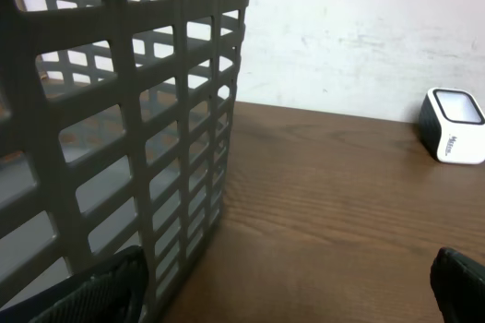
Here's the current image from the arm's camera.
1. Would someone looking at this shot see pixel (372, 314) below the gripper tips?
Yes.
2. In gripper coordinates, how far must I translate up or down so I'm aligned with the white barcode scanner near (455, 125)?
For the arm to point straight at the white barcode scanner near (455, 125), its up/down shift in the gripper's frame is 0.084 metres down.
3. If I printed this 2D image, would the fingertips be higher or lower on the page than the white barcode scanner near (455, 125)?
In the 2D image, the fingertips appear lower than the white barcode scanner near (455, 125).
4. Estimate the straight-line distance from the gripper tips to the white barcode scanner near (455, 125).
The white barcode scanner near (455, 125) lies roughly 0.450 metres from the fingertips.
